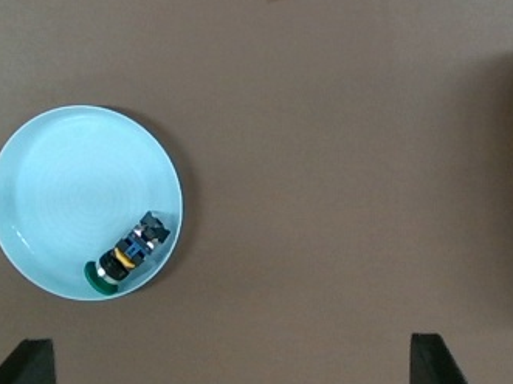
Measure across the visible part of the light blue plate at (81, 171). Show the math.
Real size ≈ 18.2 cm
Edges: (86, 106), (86, 299)
Size in the image = 299 − 106 = 193 px
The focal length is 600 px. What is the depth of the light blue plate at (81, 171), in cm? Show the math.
Distance from the camera = focal length × real size / size in the image = 600 × 18.2 / 193 = 56.6 cm
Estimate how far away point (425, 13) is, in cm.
53.6
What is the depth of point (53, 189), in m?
0.572
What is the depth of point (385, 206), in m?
0.554
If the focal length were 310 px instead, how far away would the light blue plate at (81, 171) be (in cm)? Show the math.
Distance from the camera = focal length × real size / size in the image = 310 × 18.2 / 193 = 29.2 cm
